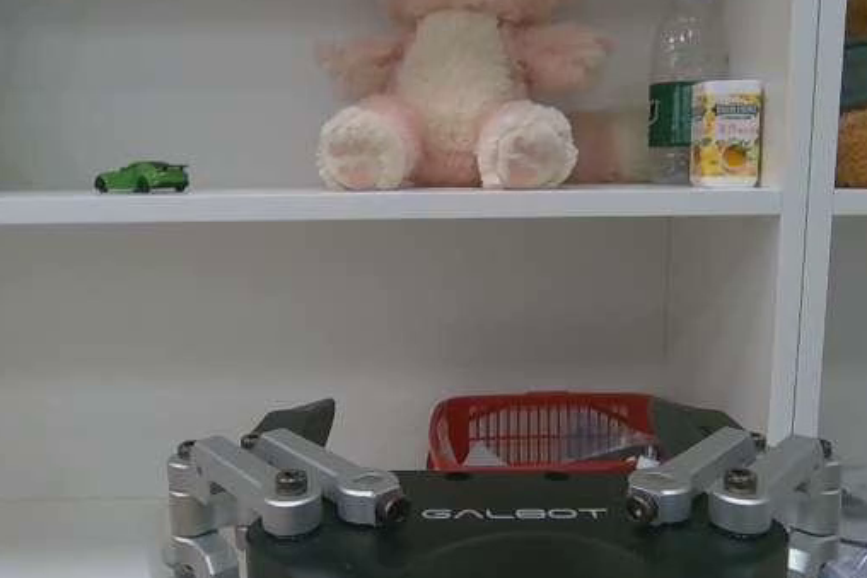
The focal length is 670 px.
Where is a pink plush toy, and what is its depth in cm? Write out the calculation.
Pixel: (442, 113)
Edges: (369, 38), (605, 38)
Apparent size = 605 - 369 = 236 px
Actual size: about 20.2 cm
Depth = focal length * actual size / apparent size = 670 * 20.2 / 236 = 57.3 cm
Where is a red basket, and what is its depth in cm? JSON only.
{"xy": [536, 432], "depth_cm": 72.9}
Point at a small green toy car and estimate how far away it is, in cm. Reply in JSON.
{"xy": [145, 176], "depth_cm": 51.5}
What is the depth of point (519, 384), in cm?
73.5
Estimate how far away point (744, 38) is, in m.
0.528
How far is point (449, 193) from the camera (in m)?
0.467
